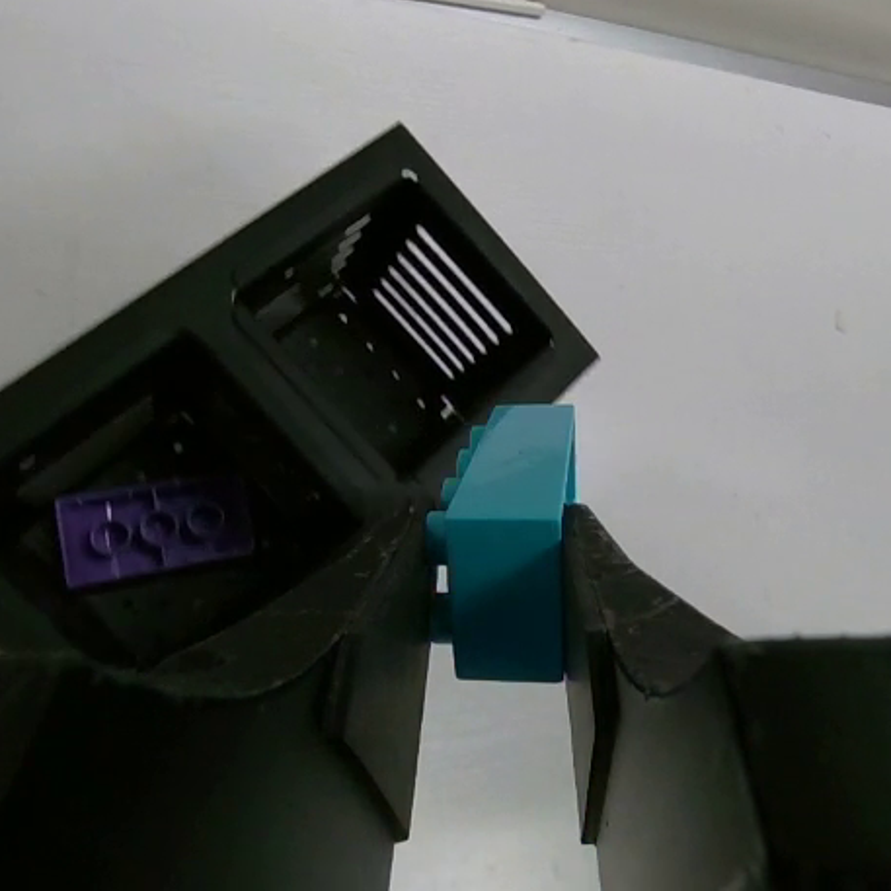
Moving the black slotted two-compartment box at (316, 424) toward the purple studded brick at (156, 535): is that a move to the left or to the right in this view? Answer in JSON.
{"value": "left"}
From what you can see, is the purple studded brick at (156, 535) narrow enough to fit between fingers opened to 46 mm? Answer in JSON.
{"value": true}
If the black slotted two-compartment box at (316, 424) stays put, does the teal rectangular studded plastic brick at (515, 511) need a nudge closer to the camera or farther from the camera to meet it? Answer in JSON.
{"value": "farther"}
